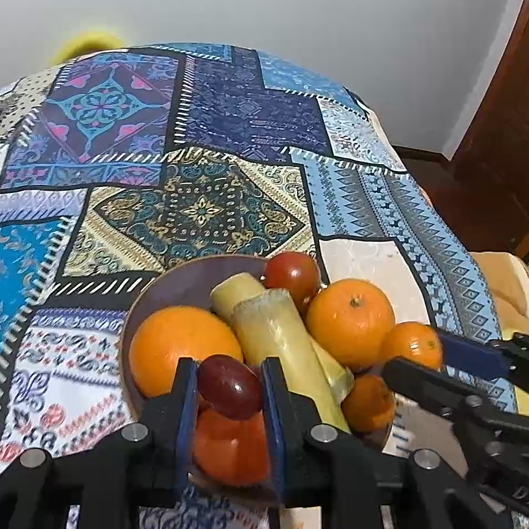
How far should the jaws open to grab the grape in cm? 1.8 cm
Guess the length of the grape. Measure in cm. 2.6 cm
